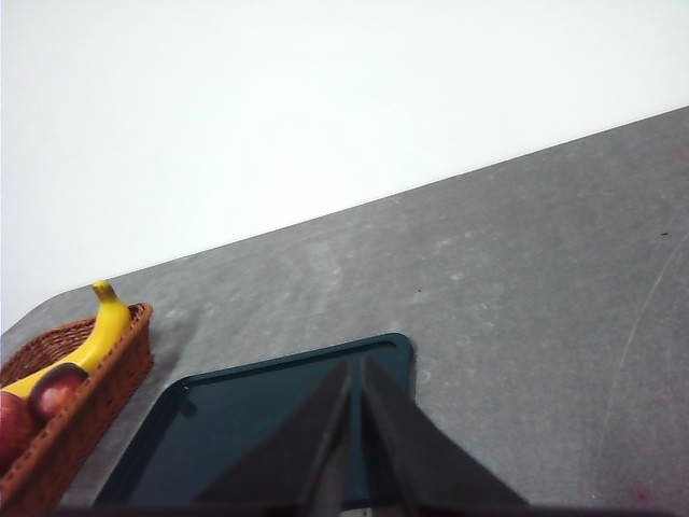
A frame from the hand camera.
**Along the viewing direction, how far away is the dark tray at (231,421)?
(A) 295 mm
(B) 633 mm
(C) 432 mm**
(C) 432 mm

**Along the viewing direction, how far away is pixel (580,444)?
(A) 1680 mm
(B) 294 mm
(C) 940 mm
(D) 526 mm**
(B) 294 mm

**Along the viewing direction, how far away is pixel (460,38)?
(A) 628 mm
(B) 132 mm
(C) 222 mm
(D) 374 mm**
(A) 628 mm

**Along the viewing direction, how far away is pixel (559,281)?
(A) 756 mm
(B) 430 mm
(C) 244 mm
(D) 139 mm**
(B) 430 mm

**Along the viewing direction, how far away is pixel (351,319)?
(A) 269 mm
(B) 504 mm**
(B) 504 mm

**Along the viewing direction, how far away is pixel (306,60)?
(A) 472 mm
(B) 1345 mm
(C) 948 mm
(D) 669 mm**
(D) 669 mm

